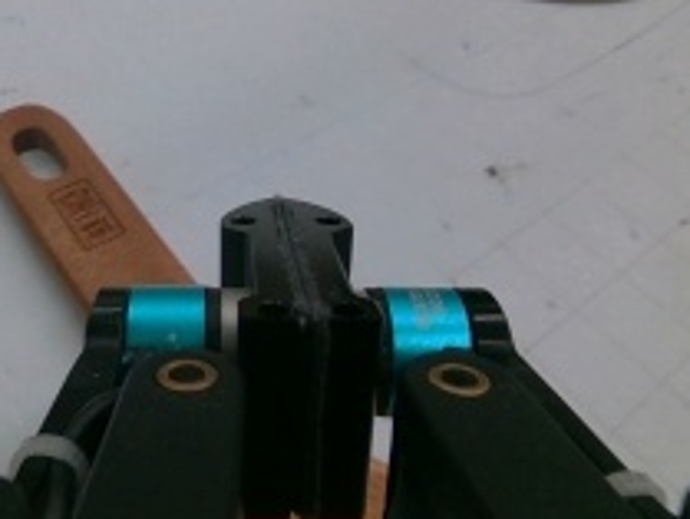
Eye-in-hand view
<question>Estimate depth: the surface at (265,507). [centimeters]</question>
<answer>7.8</answer>
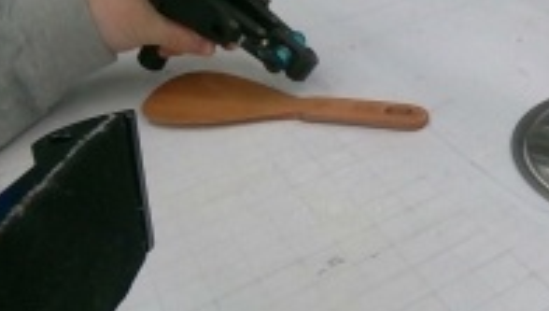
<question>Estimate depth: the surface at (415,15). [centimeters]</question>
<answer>56.6</answer>
